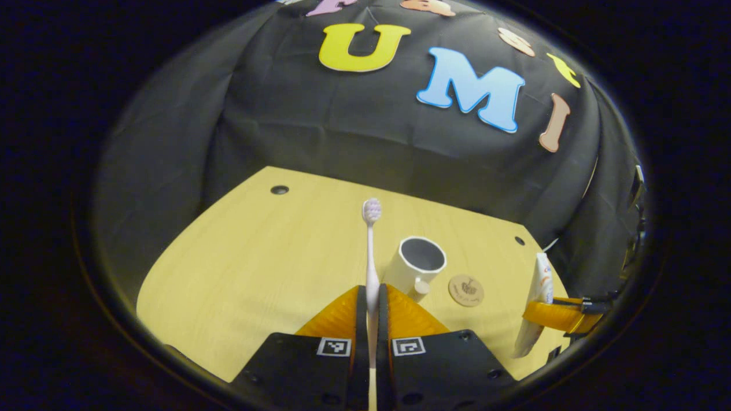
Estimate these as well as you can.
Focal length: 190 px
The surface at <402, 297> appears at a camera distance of 4.6 in.
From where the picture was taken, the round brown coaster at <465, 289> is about 12.6 in away.
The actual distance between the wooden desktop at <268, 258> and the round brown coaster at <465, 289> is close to 16.5 in.
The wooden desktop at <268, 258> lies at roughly 12.3 in from the camera.
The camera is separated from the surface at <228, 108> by 23.4 in.
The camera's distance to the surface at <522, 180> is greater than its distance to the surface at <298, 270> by 11.0 in.
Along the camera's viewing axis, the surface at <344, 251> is 14.9 in out.
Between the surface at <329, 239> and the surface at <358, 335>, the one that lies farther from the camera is the surface at <329, 239>.
